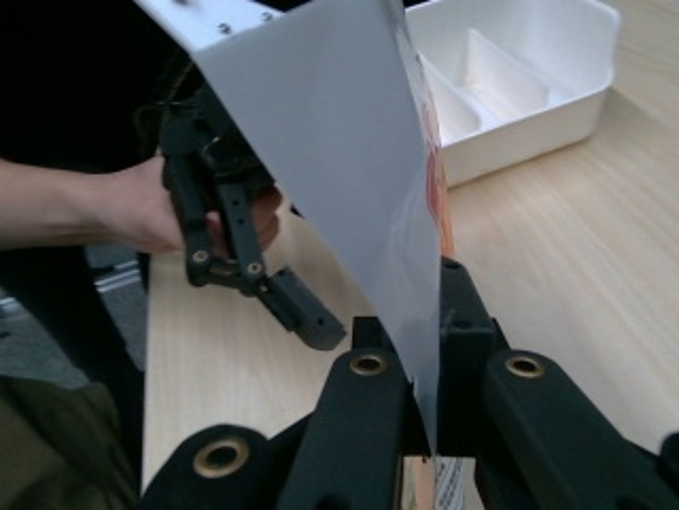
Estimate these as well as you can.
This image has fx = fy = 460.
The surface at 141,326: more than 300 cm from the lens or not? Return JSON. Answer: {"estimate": false}
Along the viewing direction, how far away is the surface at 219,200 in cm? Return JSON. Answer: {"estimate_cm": 21.9}
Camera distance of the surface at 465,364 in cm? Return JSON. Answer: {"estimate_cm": 7.6}
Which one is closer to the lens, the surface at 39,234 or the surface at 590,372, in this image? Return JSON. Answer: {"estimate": "surface at 590,372"}
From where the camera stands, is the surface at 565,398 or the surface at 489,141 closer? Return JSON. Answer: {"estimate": "surface at 565,398"}
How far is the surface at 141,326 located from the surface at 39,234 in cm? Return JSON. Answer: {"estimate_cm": 92.0}
